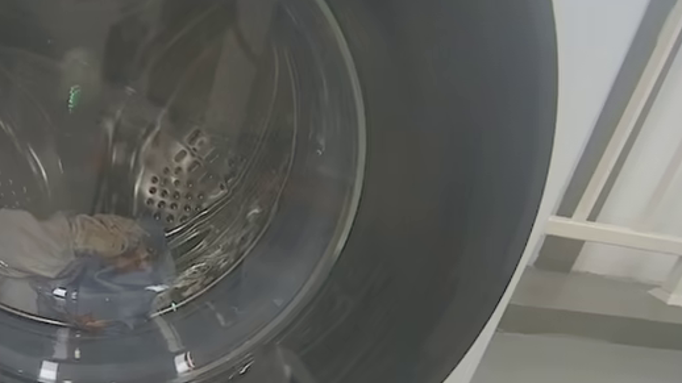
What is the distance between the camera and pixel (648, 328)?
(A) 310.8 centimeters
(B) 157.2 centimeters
B
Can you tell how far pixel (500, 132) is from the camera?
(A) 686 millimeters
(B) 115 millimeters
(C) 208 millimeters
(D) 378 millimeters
D
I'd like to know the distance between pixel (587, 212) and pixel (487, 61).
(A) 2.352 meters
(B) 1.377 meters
B
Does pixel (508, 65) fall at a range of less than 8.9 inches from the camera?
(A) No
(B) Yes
A
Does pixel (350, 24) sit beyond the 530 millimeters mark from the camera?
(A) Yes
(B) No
B
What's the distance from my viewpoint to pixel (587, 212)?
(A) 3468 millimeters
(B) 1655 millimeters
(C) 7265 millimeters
B
